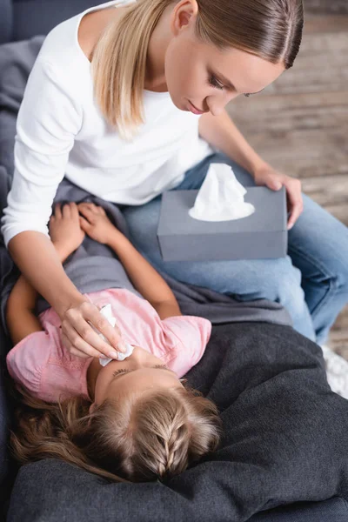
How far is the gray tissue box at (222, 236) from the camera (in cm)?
135.1
